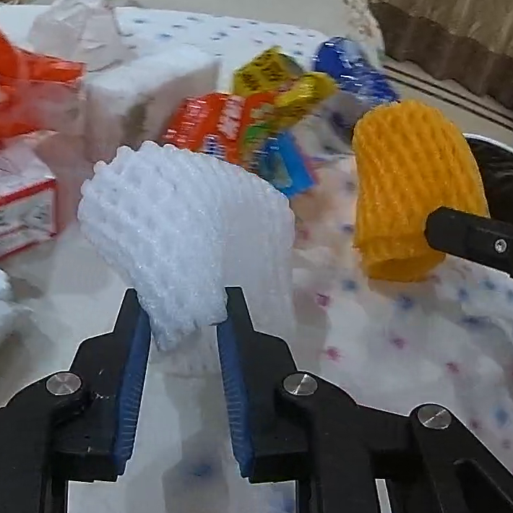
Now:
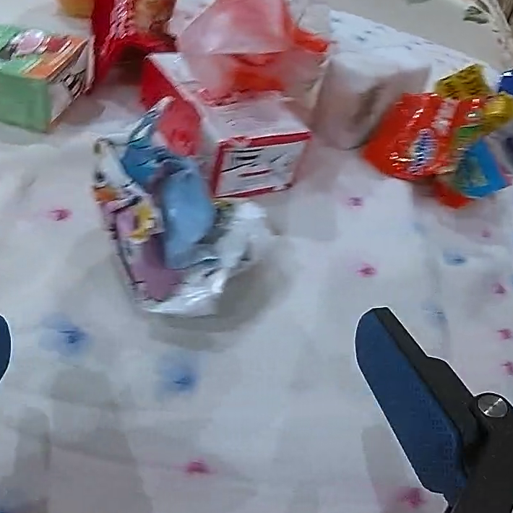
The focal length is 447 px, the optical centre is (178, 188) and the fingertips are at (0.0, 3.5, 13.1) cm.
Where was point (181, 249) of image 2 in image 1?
out of view
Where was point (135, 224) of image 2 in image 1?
out of view
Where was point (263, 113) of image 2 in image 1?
[12, 163]
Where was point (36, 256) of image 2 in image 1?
out of view
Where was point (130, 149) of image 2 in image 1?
out of view
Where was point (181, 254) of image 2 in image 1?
out of view
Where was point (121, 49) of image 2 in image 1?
out of view
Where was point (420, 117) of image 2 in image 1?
[203, 123]
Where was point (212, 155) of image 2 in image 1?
out of view
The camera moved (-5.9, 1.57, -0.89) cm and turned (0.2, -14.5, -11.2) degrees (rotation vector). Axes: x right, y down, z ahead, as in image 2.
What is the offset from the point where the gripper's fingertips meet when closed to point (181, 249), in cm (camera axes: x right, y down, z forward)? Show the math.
In image 1: out of view, so can't triangulate
Depth ≈ 14.4 cm
Right of the camera = (x − centre x) × depth / focal length = (181 − 178) × 14.4 / 447 = 0.1 cm
Down from the camera = (y − centre y) × depth / focal length = (249 − 188) × 14.4 / 447 = 2.0 cm
Offset = (right, down, depth) − fingertips = (0.1, 2.0, 14.4) − (0.0, 3.5, 13.1) = (0.1, -1.5, 1.3) cm
Would the fingertips close on that exact spot? no
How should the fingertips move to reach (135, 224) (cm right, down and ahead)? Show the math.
In image 1: out of view, so can't triangulate
Depth ≈ 13.9 cm
Right of the camera = (x − centre x) × depth / focal length = (135 − 178) × 13.9 / 447 = -1.3 cm
Down from the camera = (y − centre y) × depth / focal length = (224 − 188) × 13.9 / 447 = 1.1 cm
Offset = (right, down, depth) − fingertips = (-1.3, 1.1, 13.9) − (0.0, 3.5, 13.1) = (-1.3, -2.4, 0.8) cm
Would the fingertips close on that exact spot? no
